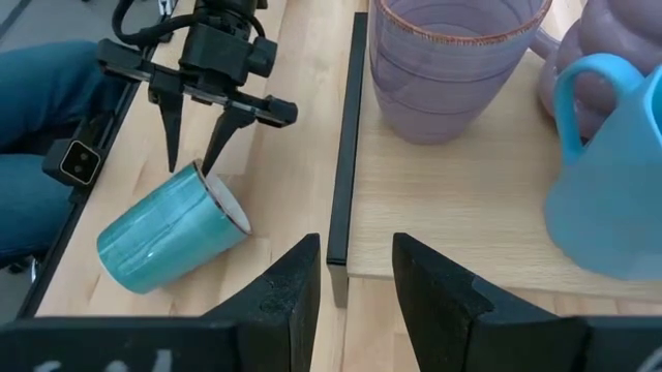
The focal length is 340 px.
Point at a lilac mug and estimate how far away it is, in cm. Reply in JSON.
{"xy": [449, 44], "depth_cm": 15.9}
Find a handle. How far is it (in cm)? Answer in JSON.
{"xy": [605, 63], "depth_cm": 16.2}
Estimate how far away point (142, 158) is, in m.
0.44
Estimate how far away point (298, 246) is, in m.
0.09
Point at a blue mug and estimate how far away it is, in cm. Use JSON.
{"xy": [603, 205], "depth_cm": 16.3}
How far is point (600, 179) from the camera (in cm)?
16.0
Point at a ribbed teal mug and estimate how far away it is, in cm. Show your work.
Position in the image: (187, 222)
Opposite edges: (111, 275), (229, 192)
Apparent size = sqrt((229 - 111)^2 + (275 - 192)^2) = 144 px
True size: about 14.3 cm
Depth = focal length * true size / apparent size = 340 * 14.3 / 144 = 33.8 cm
